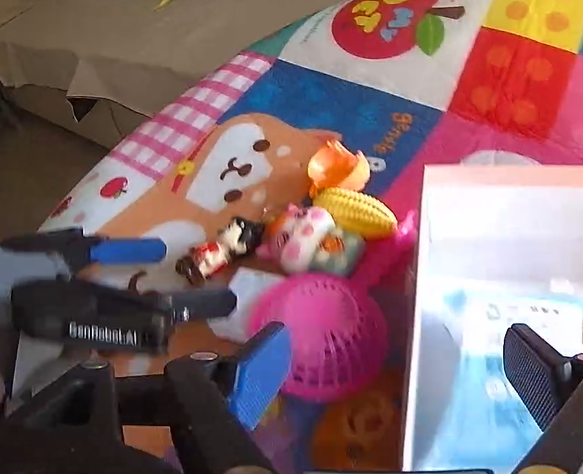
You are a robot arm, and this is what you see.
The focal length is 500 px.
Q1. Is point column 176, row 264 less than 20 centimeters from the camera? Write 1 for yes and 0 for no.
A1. 0

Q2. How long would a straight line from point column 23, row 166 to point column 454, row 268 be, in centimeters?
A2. About 178.1 centimeters, straight-line.

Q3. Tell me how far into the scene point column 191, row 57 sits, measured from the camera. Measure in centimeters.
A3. Roughly 92.0 centimeters from the viewpoint.

